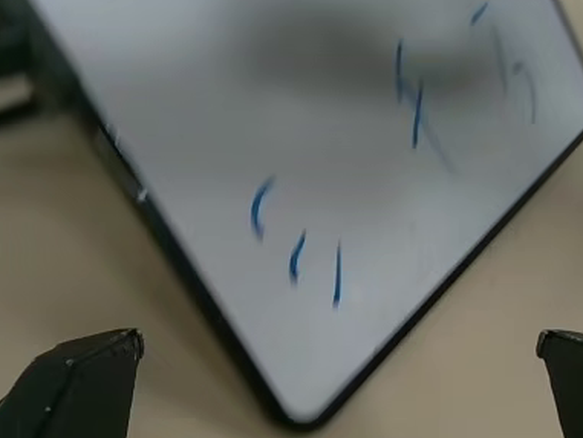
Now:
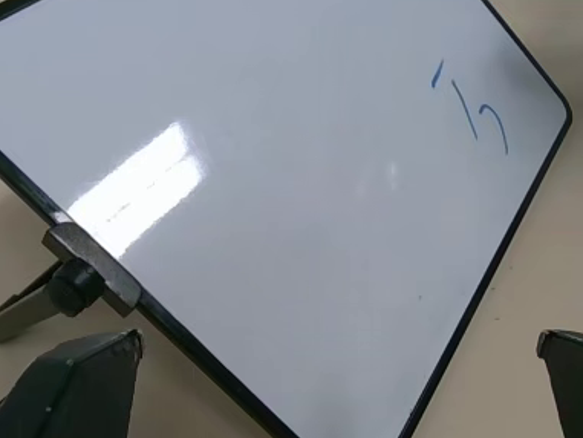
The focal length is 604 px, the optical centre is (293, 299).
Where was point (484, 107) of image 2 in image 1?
[519, 66]
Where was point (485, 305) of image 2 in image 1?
[481, 266]
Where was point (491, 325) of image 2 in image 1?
[484, 287]
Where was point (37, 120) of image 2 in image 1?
out of view
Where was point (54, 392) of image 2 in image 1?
on the gripper
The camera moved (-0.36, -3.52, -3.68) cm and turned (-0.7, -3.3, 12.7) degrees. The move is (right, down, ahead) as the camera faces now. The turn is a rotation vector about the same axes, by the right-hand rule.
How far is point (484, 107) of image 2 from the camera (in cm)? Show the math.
In image 1: (519, 66)
Lens distortion: small
Without the rotation = (519, 66) rotated by (0.7, 3.3, -12.7) degrees = (501, 3)
Shift in y = 3 - 107 = -104 px
Pixels from centre = 3 - 299 = -296 px
Depth = (focal length * move down - pixels from centre * move ahead) / shift = (604 * (-3.52) - (-296) * (-3.68)) / (-104) = (-2126.08 - 1089.28) / (-104) = -3215.36 / (-104) = 30.9 cm
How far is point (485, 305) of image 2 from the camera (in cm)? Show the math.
In image 1: (481, 266)
Lens distortion: small
Without the rotation = (481, 266) rotated by (0.7, 3.3, -12.7) degrees = (507, 213)
Shift in y = 213 - 305 = -92 px
Pixels from centre = 213 - 299 = -86 px
Depth = (focal length * move down - pixels from centre * move ahead) / shift = (604 * (-3.52) - (-86) * (-3.68)) / (-92) = (-2126.08 - 316.48) / (-92) = -2442.56 / (-92) = 26.5 cm
